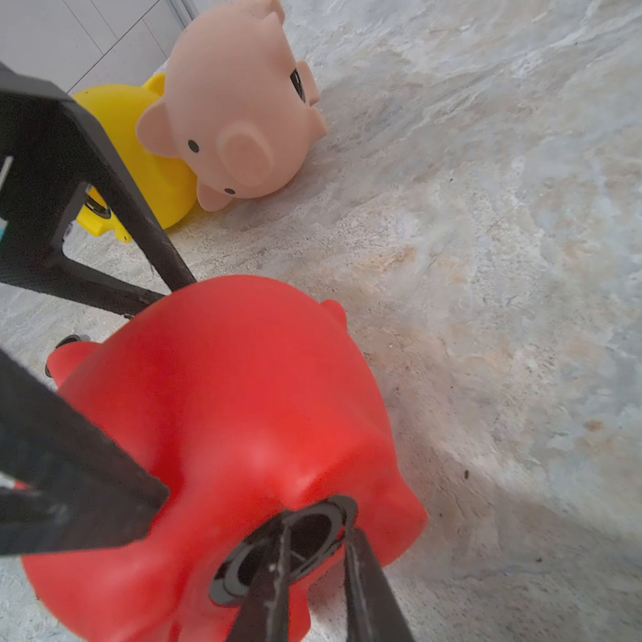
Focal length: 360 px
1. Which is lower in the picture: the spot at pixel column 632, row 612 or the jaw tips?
The spot at pixel column 632, row 612.
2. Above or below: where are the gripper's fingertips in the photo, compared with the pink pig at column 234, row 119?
Below.
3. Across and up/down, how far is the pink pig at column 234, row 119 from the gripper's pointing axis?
Left by 53 mm, up by 103 mm.
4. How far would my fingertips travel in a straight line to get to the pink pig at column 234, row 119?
About 226 mm.
